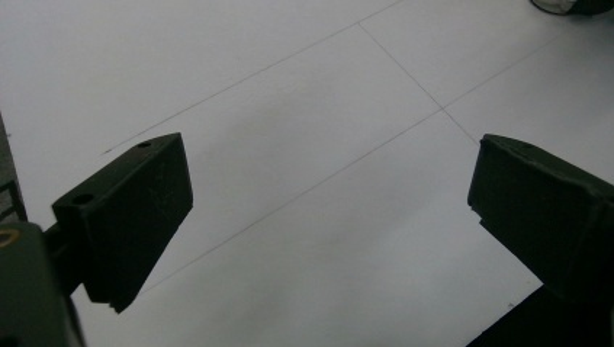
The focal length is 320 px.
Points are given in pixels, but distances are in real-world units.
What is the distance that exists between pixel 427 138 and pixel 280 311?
0.13m

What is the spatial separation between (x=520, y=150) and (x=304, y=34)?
189 millimetres

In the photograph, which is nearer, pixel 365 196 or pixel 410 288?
pixel 410 288

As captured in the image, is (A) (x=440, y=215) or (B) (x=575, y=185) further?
(A) (x=440, y=215)

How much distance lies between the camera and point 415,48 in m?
0.22

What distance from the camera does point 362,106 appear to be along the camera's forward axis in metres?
0.20

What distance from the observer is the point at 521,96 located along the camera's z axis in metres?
0.20

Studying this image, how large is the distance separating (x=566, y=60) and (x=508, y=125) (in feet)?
0.23

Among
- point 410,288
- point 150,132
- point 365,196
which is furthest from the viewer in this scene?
point 150,132

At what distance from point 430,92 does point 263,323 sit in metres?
0.17

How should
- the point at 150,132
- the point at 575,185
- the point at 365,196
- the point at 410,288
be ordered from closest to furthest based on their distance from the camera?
the point at 575,185 → the point at 410,288 → the point at 365,196 → the point at 150,132

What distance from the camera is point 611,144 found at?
18.6 cm

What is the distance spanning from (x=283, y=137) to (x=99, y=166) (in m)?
0.12

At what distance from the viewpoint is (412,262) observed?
0.542 ft

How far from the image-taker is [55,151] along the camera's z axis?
20.2 centimetres

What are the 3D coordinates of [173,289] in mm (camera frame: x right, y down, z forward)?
(-70, 61, 165)

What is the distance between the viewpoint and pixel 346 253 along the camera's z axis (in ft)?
0.55

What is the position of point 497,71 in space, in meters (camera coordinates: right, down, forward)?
(0.128, -0.069, 0.211)

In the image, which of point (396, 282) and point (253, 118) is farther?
point (253, 118)

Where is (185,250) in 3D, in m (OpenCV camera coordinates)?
(-0.067, 0.042, 0.173)

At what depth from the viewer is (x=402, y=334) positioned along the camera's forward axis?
0.15m

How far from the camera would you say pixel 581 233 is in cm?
6.2

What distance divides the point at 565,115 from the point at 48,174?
325 mm
